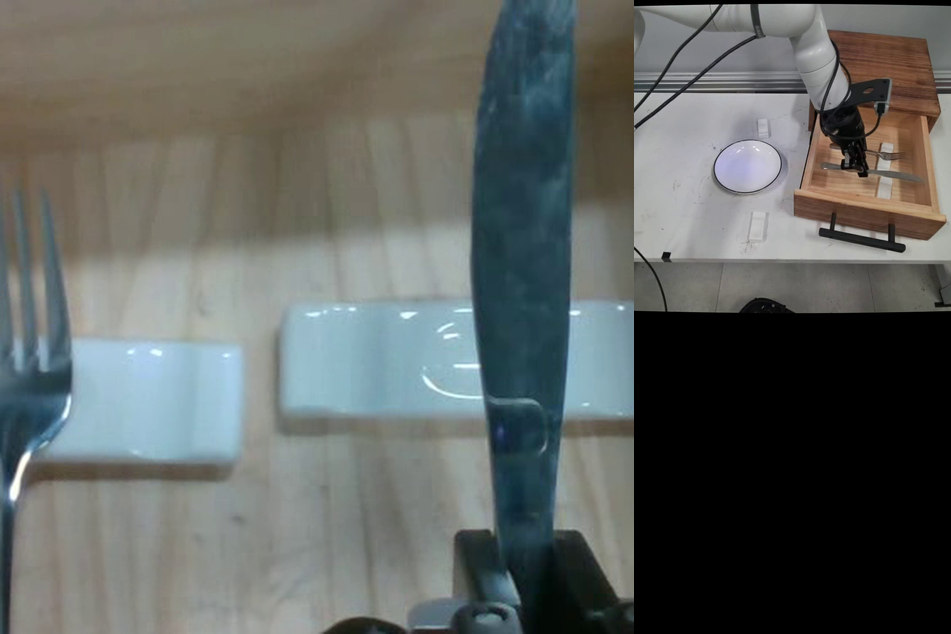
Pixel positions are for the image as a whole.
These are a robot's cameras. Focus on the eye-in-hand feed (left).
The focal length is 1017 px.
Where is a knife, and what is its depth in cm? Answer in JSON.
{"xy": [520, 287], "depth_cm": 16.7}
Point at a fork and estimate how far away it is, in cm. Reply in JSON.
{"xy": [15, 407], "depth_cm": 27.9}
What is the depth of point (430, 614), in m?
0.150
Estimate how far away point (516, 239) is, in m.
0.165
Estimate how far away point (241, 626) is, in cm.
27.9
